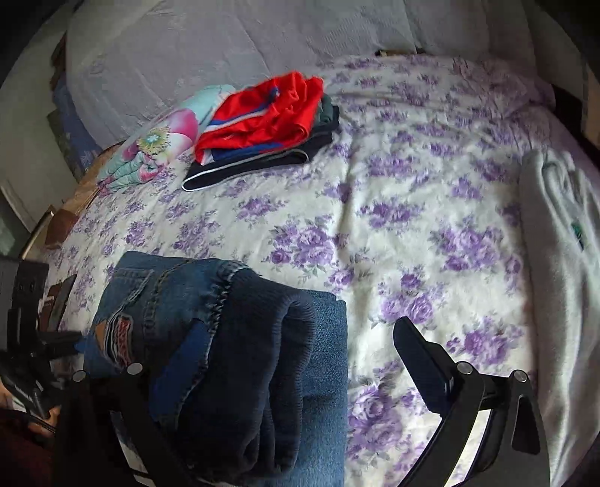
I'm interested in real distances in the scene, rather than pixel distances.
The estimated distance from pixel column 476, row 310 to pixel column 265, row 143 is 33.8 cm.
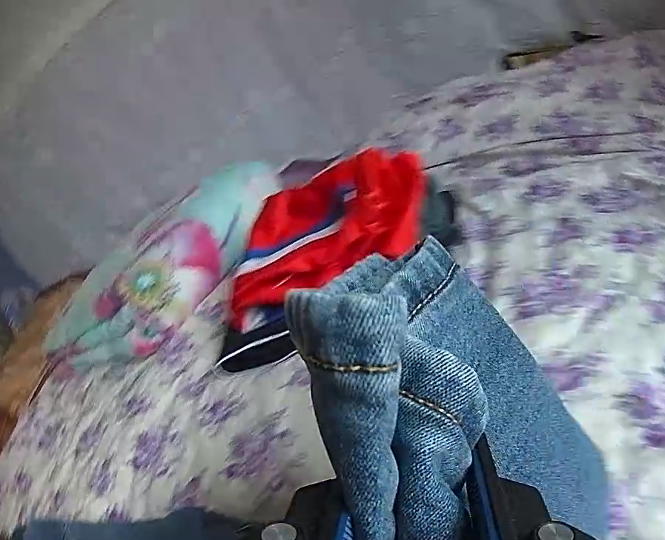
The estimated distance from pixel column 256, row 416 to pixel column 196, row 64 is 71.4 cm.
